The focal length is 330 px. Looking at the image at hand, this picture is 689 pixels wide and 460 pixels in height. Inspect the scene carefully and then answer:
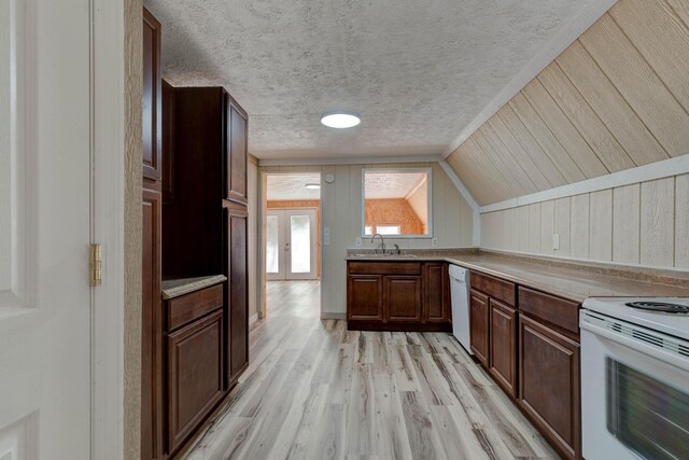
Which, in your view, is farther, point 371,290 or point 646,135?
point 371,290

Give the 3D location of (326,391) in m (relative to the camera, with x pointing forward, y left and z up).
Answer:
(2.43, 0.13, -1.20)

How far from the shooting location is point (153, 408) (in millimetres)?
1465

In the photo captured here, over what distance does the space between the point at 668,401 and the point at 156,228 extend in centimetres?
202

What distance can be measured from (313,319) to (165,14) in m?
3.73

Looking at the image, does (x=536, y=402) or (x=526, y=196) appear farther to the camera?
(x=526, y=196)

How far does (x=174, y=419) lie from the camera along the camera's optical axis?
5.31 ft

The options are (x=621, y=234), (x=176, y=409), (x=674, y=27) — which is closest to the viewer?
(x=674, y=27)

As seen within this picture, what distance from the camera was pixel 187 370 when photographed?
5.72ft

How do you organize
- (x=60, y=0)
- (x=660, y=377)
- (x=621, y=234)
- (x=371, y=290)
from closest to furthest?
(x=60, y=0), (x=660, y=377), (x=621, y=234), (x=371, y=290)

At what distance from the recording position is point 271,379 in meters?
2.63

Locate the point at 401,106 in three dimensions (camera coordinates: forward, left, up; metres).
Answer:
(2.76, -0.48, 1.05)

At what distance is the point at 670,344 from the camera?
987 mm

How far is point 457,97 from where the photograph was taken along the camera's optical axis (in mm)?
2605

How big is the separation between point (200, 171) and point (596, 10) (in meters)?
2.29

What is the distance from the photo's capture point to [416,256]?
157 inches

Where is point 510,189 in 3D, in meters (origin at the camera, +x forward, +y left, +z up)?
(3.34, -1.71, 0.42)

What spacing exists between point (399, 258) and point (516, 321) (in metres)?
1.88

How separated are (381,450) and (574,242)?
2.01 m

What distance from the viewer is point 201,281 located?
190 centimetres

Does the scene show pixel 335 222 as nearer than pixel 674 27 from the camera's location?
No

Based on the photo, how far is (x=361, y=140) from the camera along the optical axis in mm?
3736

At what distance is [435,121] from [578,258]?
5.52 feet
